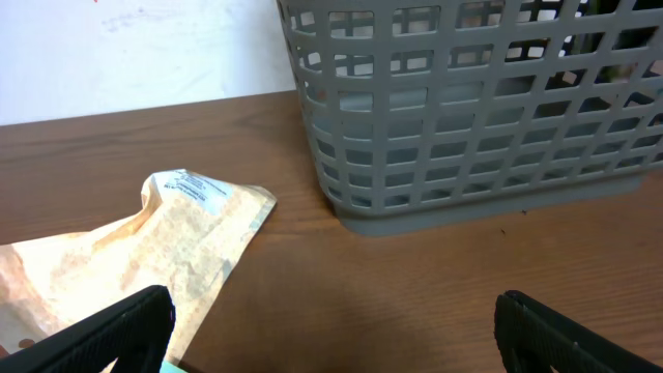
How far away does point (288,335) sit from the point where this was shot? Estimated at 244 millimetres.
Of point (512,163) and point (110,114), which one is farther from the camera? Point (110,114) is farther.
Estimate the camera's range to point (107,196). 382 millimetres.
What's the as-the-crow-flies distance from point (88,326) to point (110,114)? It comes to 601 millimetres.
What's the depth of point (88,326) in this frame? 68 millimetres or so.
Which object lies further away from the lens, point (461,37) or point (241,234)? It would be point (241,234).
